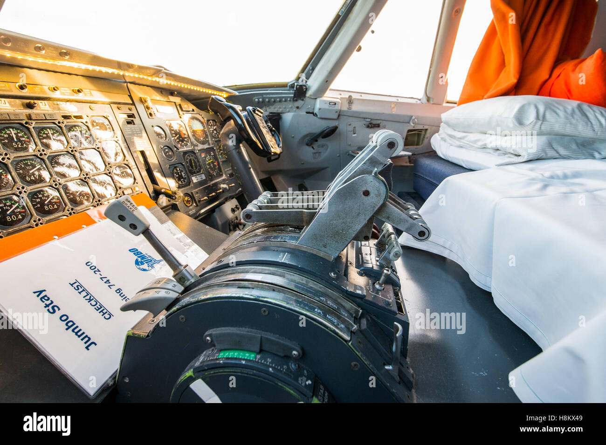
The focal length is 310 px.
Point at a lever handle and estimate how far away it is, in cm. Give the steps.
Position in the image: (141, 228)
Edges: (114, 201), (191, 281)
Size in pixels = sqrt((191 - 114)^2 + (281 - 201)^2) = 111 px
Physical size: about 11.9 cm
Depth = focal length * physical size / size in pixels = 310 * 11.9 / 111 = 33.2 cm
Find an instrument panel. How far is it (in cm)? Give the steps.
Position in the image: (185, 150)
Edges: (148, 87), (215, 202)
Size in pixels = sqrt((215 - 148)^2 + (202 - 87)^2) = 133 px
Physical size: about 37.1 cm
Depth = focal length * physical size / size in pixels = 310 * 37.1 / 133 = 86.5 cm
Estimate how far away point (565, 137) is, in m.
0.591
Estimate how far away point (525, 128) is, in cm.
60.4
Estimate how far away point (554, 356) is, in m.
0.291
